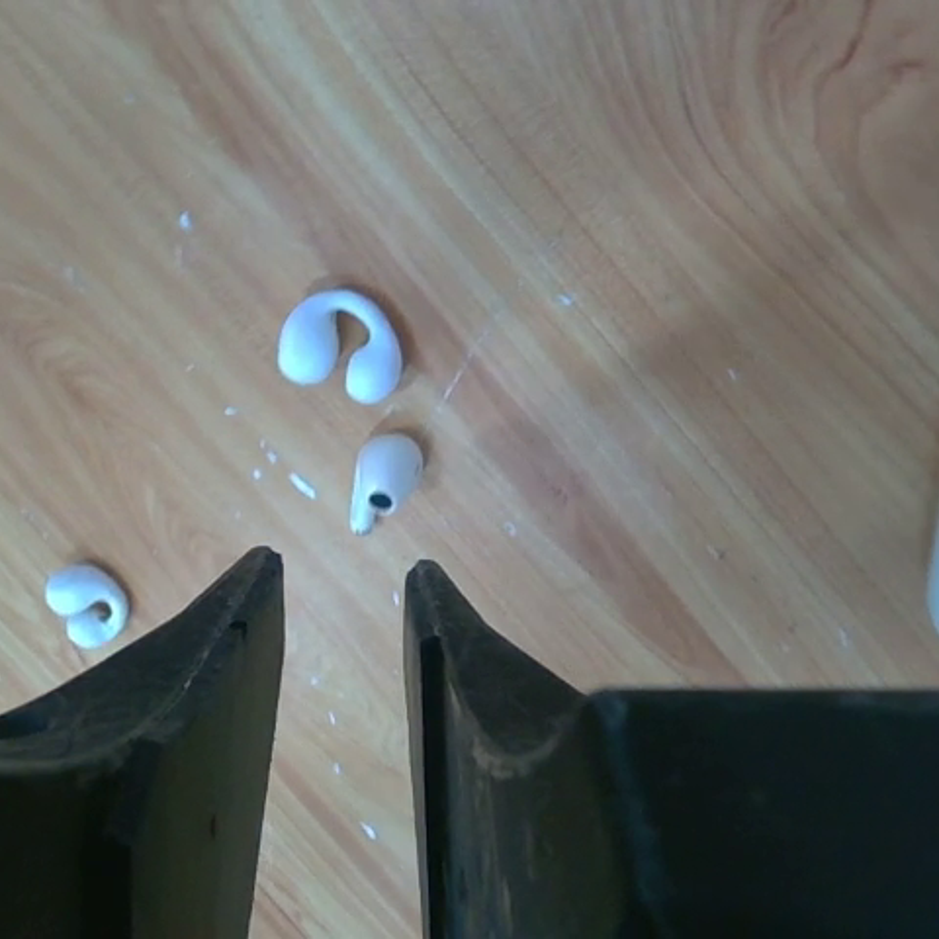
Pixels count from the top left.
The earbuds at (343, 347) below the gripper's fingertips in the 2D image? No
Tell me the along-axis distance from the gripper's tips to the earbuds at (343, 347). Roughly 2.4in
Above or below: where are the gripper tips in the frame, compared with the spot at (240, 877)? Above
